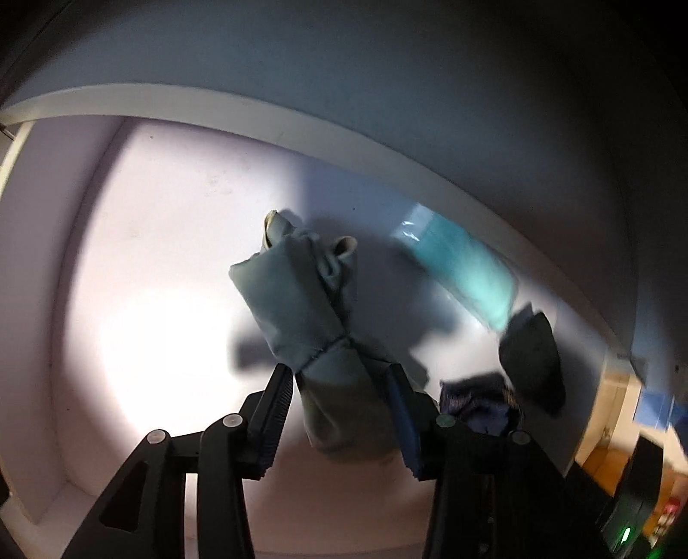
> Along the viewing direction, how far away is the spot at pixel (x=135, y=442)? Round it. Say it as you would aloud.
Five inches
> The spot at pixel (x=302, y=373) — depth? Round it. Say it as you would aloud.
Five inches
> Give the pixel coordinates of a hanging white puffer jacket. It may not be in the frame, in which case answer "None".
None
